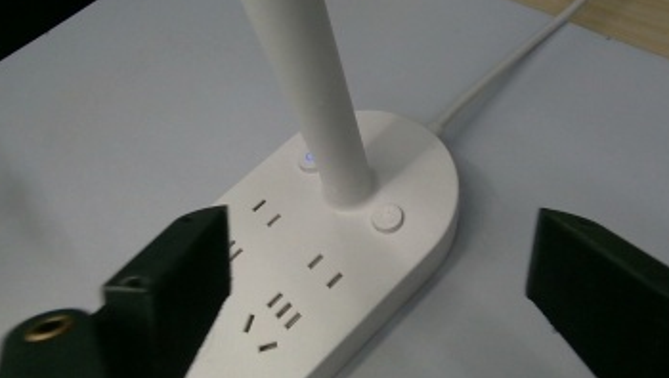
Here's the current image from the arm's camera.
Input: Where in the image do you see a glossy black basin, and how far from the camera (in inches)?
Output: There isn't a glossy black basin in this view.
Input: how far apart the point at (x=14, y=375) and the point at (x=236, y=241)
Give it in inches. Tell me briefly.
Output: Between the point at (x=14, y=375) and the point at (x=236, y=241), the distance is 5.8 inches.
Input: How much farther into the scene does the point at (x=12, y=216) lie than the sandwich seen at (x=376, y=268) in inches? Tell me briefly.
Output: No sandwich in view, so I can't say.
